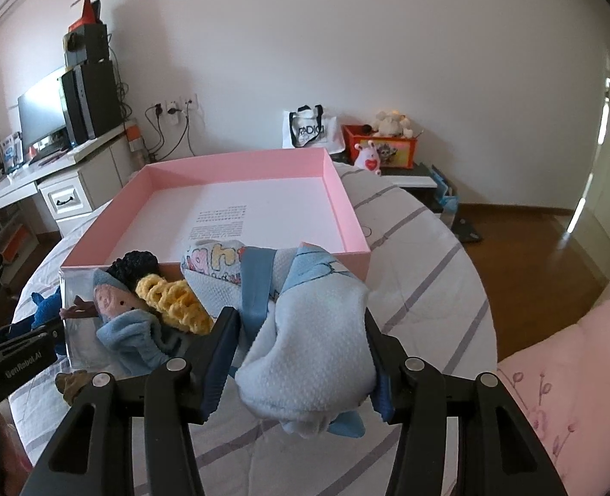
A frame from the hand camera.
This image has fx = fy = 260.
Q1. For point x=432, y=169 and point x=226, y=408, which is farther from the camera?
A1. point x=432, y=169

Q2. How far off is point x=407, y=279 from point x=226, y=408? Roughly is fine. Spell it out.
A2. nineteen centimetres

Q3. How much farther off is point x=407, y=279 than point x=138, y=289? Roughly is fine. Spell it out.
A3. eight centimetres

Q4. distance from point x=380, y=71 to point x=487, y=330? Roughly is fine. Spell it out.
A4. one hundred thirty-seven centimetres

Q5. What's the depth of point x=183, y=71 in this frame? Roughly is fine. Spell it out.
A5. one hundred one centimetres

Q6. What's the camera depth reading for point x=380, y=71? Roughly is fine. Spell it out.
A6. one hundred eleven centimetres

Q7. Report the depth value at point x=487, y=330. Roughly is fine. Spell it out.
A7. nineteen centimetres

